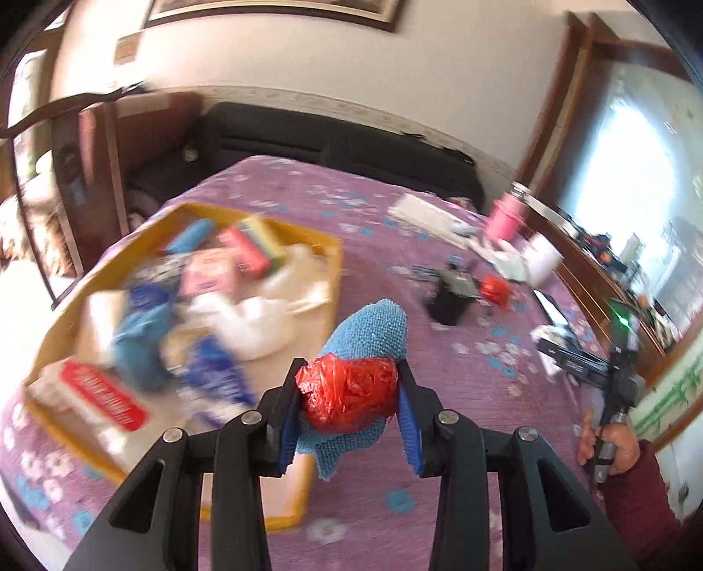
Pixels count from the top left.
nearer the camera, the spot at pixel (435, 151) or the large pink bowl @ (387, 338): Not visible
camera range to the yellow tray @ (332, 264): 31cm
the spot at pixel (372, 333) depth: 12cm
